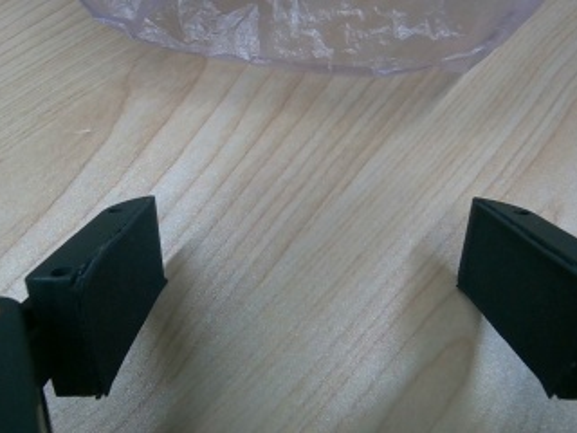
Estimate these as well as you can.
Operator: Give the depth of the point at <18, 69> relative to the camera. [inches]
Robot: The point at <18, 69> sits about 5.3 inches away.
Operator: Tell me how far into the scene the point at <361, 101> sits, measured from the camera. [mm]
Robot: About 132 millimetres.
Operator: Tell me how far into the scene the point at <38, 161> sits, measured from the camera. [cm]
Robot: Approximately 11.9 centimetres.
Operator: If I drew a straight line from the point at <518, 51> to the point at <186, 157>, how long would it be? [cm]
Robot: The distance is about 12.6 centimetres.
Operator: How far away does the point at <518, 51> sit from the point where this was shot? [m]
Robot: Somewhere near 0.144 metres.
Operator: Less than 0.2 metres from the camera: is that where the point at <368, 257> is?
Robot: yep
